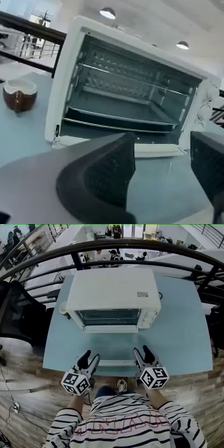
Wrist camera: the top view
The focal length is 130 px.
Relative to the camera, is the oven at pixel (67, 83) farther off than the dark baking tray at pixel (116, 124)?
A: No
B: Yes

A

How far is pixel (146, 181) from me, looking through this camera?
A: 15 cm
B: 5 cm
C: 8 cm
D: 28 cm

D

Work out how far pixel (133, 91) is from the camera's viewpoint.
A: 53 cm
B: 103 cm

A

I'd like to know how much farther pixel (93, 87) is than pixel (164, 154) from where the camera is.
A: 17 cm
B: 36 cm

A

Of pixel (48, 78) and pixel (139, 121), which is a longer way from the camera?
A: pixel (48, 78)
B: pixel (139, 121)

A

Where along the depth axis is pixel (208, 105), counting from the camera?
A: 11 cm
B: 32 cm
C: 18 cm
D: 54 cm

B

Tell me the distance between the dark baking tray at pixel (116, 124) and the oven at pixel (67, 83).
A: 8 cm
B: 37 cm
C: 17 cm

C

